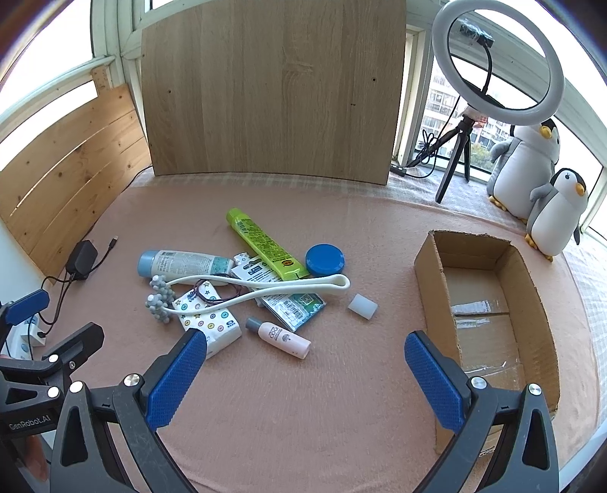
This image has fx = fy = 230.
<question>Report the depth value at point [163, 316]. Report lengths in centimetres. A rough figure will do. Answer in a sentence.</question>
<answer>In camera coordinates, point [163, 316] has a depth of 23 cm.</answer>
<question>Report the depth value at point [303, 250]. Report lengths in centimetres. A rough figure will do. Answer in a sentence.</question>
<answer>In camera coordinates, point [303, 250] has a depth of 32 cm.</answer>
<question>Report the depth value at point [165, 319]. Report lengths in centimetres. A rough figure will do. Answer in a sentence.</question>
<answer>In camera coordinates, point [165, 319] has a depth of 24 cm.</answer>
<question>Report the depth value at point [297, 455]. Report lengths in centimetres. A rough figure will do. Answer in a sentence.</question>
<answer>In camera coordinates, point [297, 455] has a depth of 16 cm.</answer>
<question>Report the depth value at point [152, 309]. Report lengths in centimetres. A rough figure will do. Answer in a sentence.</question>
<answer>In camera coordinates, point [152, 309] has a depth of 22 cm.</answer>
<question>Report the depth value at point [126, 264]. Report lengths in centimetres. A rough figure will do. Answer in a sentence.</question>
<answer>In camera coordinates, point [126, 264] has a depth of 30 cm.</answer>
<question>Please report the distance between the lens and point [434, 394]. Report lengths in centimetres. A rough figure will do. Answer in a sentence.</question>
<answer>From where the picture was taken, point [434, 394] is about 7 cm away.</answer>
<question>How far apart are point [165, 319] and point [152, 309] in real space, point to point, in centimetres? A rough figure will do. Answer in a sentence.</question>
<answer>The segment joining point [165, 319] and point [152, 309] has a length of 3 cm.</answer>
